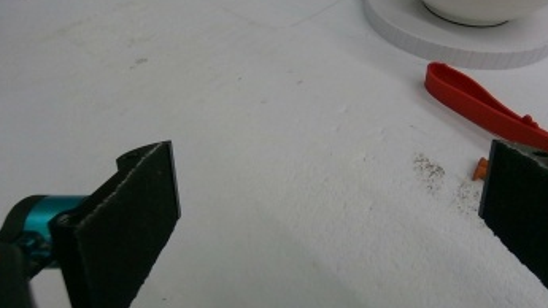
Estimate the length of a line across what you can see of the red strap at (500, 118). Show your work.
True size ≈ 1.8 cm
Edge pixels: (492, 132), (507, 106)
Size in the image = √((507 - 492)² + (132 - 106)²) = 30 px
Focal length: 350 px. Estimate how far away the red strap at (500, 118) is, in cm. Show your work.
Distance = focal length × true size / size in the image = 350 × 1.8 / 30 = 21.0 cm
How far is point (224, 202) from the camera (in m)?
0.18
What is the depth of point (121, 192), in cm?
7.2
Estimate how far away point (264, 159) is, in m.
0.20
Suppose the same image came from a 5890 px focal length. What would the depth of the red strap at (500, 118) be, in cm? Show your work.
Distance = focal length × true size / size in the image = 5890 × 1.8 / 30 = 353.4 cm
